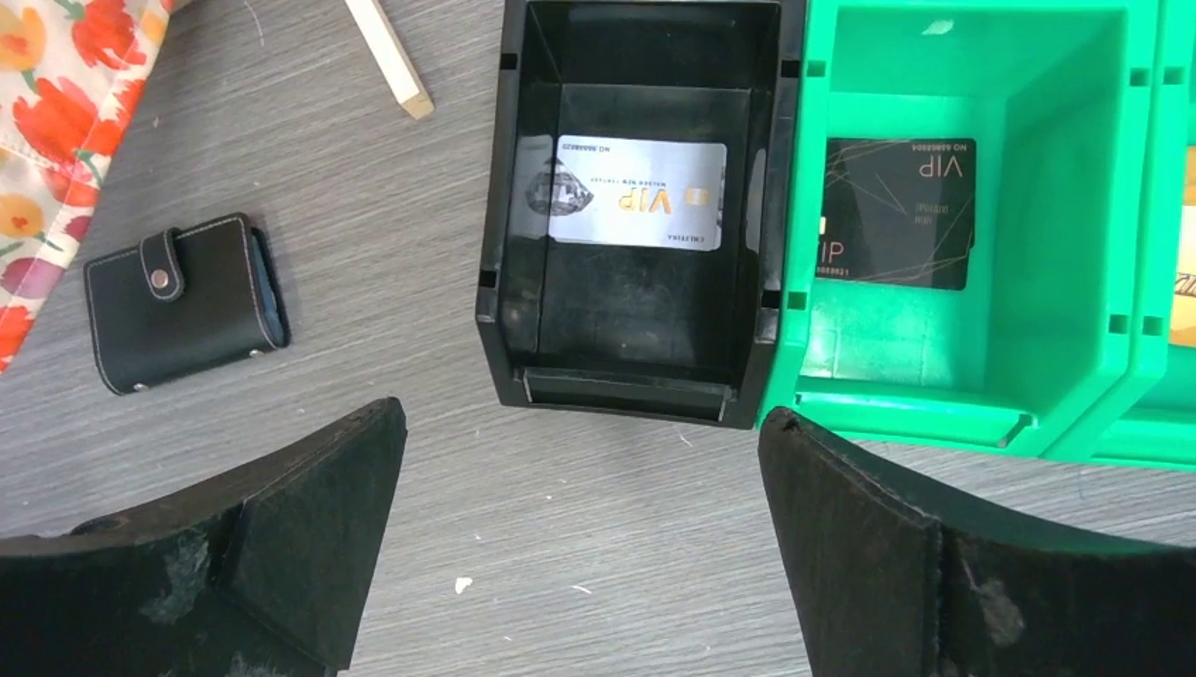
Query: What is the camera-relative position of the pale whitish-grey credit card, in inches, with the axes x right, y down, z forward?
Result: 0.9, -3.2, 12.3
